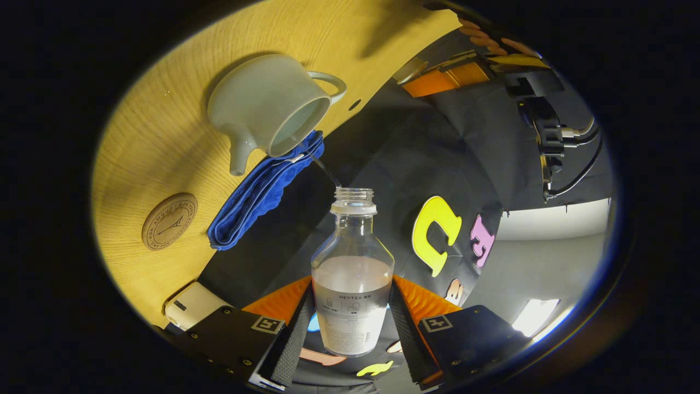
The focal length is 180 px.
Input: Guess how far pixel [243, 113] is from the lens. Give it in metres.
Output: In this image, the depth of pixel [243, 113] is roughly 0.076 metres.
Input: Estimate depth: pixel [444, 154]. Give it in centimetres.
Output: The estimated depth of pixel [444, 154] from the camera is 79.9 centimetres.
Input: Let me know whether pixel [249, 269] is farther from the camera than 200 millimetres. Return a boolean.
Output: True
